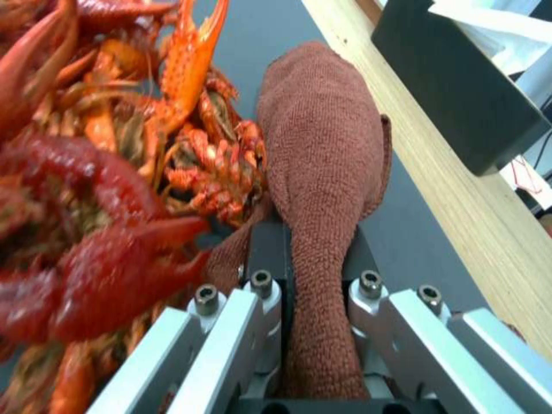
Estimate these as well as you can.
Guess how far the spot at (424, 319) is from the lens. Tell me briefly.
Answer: That's 7.0 centimetres.
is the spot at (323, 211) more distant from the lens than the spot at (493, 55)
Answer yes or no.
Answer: No.
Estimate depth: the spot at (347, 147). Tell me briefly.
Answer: It's 11.5 centimetres away.
